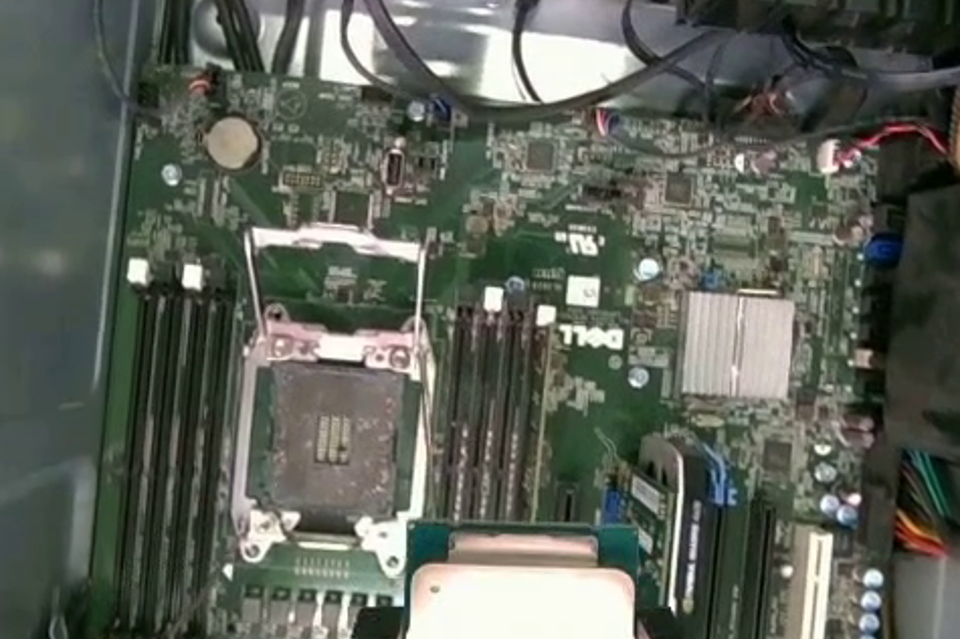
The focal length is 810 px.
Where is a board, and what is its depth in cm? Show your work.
Location: (587, 259)
Opposite edges: (109, 398), (859, 453)
Size in pixels = sqrt((859 - 109)^2 + (453 - 398)^2) = 752 px
Physical size ≈ 30.6 cm
Distance = focal length * physical size / size in pixels = 810 * 30.6 / 752 = 33.0 cm
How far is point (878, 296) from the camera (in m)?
0.327
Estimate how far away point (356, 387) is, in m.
0.318
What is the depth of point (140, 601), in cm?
31.3
